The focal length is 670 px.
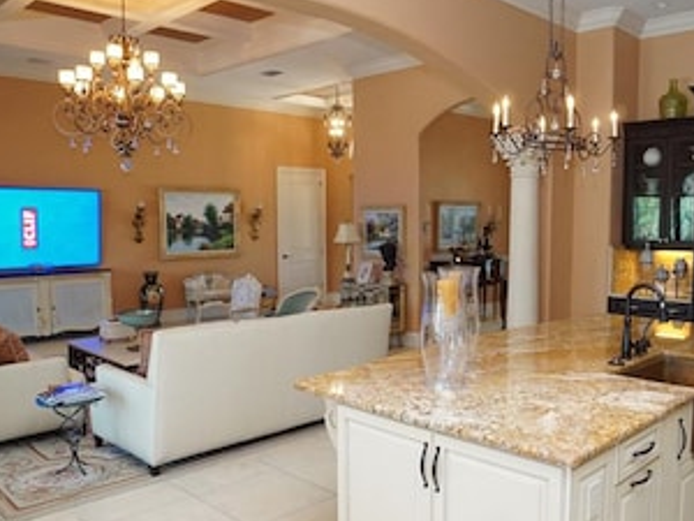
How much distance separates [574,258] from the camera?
6180 millimetres

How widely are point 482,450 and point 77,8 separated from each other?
652 cm

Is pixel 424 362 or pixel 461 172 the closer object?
pixel 424 362

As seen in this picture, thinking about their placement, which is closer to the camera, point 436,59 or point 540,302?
point 436,59

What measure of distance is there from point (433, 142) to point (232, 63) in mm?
2762

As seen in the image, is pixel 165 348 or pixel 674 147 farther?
pixel 674 147

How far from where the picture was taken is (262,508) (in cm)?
371

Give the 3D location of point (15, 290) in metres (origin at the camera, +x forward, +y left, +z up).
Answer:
(8.28, 3.78, -0.37)

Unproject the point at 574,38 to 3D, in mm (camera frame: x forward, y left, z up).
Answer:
(5997, -2105, 2022)

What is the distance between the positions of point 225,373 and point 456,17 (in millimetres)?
3021

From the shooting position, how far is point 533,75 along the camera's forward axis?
562cm

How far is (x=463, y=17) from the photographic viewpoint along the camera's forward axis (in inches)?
196

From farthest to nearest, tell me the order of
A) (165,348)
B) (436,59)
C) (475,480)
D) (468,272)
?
(436,59) > (165,348) > (468,272) > (475,480)

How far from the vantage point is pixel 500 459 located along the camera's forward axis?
6.97 feet

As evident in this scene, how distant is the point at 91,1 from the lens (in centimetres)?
690

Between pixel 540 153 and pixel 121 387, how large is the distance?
2986mm

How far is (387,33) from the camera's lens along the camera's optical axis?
181 inches

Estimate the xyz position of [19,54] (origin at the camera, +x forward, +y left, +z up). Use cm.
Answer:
(793, 351, 223)

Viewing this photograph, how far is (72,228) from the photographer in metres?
8.86

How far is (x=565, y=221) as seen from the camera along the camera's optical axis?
19.9 feet

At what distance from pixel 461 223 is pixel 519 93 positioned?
4466 mm

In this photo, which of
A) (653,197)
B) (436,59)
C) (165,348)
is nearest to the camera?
(165,348)

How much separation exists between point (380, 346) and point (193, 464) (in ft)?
5.54
